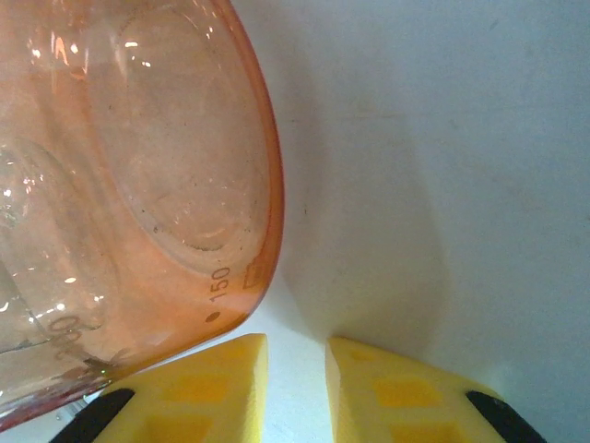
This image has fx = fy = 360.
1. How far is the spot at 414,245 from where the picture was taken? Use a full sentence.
The camera depth at the spot at 414,245 is 6.6 cm.
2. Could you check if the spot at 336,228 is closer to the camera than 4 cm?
No
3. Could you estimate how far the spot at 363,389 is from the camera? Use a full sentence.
From where the picture was taken, the spot at 363,389 is about 6.4 cm away.
